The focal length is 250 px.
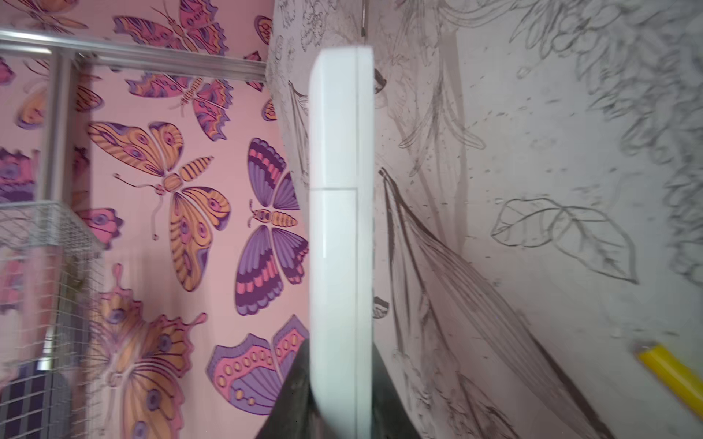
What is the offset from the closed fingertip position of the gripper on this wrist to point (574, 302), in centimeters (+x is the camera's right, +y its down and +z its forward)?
(12.9, -0.6, 3.9)

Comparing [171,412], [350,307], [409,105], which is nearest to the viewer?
[350,307]

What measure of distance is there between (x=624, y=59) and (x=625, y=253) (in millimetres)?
81

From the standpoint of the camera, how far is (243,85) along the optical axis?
66.1 cm

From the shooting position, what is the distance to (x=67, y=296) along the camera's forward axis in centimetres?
26.8

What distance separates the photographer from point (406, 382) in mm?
274

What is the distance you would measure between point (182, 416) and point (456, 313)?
0.42 metres

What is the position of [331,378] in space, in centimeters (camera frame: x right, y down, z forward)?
(-0.2, 4.0, 6.4)

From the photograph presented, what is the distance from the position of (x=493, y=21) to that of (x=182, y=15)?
64.3cm

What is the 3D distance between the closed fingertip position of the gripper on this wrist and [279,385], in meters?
0.41

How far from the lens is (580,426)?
0.14 meters

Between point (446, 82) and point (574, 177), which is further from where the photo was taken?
point (446, 82)

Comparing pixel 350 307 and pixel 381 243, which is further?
pixel 381 243

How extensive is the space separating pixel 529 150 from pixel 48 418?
16.96 inches

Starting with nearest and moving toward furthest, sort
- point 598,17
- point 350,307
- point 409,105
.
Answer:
point 350,307, point 598,17, point 409,105

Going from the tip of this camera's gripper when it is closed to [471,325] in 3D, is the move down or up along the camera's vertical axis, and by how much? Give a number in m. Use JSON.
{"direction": "down", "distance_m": 0.030}

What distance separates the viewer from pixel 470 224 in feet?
0.60

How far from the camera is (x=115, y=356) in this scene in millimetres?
370

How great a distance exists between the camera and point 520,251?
0.15 m

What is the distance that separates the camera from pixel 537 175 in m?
0.14

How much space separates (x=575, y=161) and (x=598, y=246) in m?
0.04

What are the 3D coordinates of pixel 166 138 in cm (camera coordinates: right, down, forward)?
(-36.7, -15.3, 53.0)

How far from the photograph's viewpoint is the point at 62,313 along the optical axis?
0.853 ft

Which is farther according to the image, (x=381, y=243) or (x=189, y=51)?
(x=189, y=51)

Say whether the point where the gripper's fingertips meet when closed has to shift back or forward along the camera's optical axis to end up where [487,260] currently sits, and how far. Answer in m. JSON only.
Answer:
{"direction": "forward", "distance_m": 0.079}

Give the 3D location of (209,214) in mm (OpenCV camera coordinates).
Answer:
(-257, 1, 498)

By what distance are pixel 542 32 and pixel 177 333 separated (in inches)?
21.15
